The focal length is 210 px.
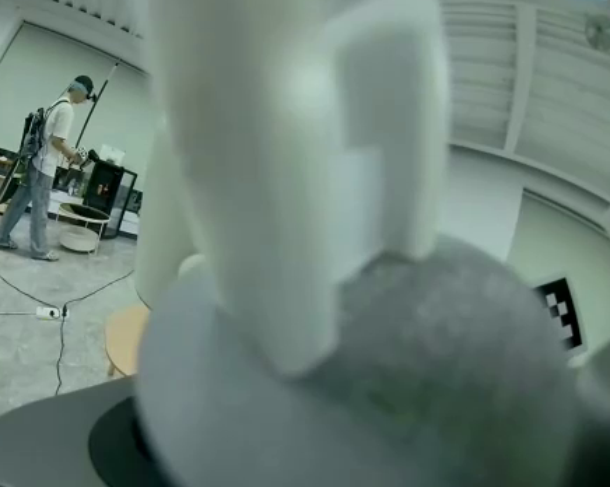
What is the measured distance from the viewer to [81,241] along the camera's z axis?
1.376 meters

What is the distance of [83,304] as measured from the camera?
931 mm

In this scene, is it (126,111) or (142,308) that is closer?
(142,308)

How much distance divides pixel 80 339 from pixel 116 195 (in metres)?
2.123

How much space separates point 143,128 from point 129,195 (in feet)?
3.394

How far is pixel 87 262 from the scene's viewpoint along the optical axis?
1.376m

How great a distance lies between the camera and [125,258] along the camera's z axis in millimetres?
1924

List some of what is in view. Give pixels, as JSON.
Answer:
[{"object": "hair dryer", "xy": [372, 330]}]

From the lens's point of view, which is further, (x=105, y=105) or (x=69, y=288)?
(x=105, y=105)

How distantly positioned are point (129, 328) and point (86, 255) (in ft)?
5.843

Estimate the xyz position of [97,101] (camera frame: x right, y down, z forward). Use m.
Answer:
(-2.583, -2.012, 1.680)

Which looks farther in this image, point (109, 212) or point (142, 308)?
point (109, 212)

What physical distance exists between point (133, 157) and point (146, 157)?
0.191 meters

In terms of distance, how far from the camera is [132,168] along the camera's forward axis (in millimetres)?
2379

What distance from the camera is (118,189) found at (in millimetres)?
2000

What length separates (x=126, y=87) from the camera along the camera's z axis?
1.914 m

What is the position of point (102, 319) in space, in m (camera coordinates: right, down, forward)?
(-1.326, 0.499, 0.948)

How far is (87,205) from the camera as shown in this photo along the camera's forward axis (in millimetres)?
1756
